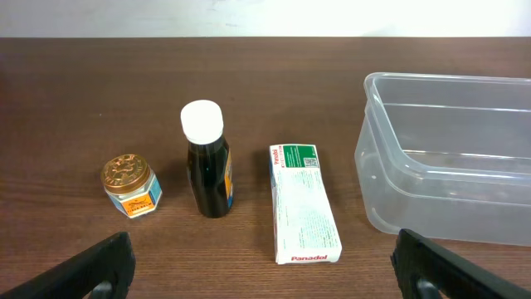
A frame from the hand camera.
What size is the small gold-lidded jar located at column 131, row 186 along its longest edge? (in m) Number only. 0.058
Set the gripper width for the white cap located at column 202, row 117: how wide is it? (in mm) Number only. 29
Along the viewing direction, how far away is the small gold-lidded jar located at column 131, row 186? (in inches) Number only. 9.0
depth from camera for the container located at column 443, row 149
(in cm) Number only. 32.3
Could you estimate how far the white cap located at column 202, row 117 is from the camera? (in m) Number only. 0.196
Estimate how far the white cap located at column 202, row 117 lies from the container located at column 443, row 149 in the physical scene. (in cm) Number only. 29.1
